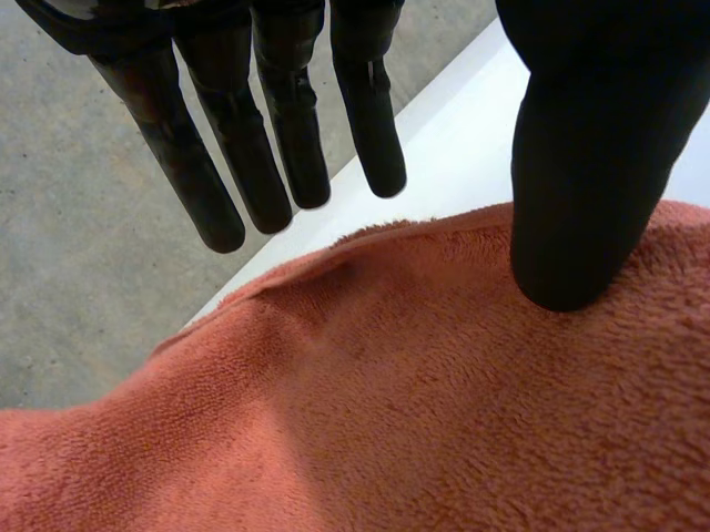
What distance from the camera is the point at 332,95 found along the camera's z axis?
1.714 feet

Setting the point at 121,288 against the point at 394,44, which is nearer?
the point at 121,288

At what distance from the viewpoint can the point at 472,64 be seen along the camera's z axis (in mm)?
455

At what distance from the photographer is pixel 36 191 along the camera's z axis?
41.1cm

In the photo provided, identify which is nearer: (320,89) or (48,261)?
(48,261)

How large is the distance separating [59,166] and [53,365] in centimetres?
19.5

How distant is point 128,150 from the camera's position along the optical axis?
1.443 ft

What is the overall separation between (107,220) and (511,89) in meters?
0.392

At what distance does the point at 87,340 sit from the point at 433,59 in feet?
1.750

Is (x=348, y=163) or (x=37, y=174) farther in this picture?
(x=348, y=163)

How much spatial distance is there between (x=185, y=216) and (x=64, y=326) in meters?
0.160

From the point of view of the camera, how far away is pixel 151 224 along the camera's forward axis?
0.454m

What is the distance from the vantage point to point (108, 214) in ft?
1.435

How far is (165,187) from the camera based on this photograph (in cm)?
45.7

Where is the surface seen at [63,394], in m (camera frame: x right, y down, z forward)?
(-0.294, 0.125, 0.433)

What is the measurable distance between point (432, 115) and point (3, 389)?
480 millimetres

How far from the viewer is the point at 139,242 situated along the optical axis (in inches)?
17.76

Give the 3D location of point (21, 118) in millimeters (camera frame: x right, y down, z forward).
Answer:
(-312, -142, 402)

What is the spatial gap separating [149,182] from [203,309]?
0.145 metres

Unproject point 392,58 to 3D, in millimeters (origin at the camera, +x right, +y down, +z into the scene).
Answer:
(46, -270, 552)

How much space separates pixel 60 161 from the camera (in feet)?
1.369
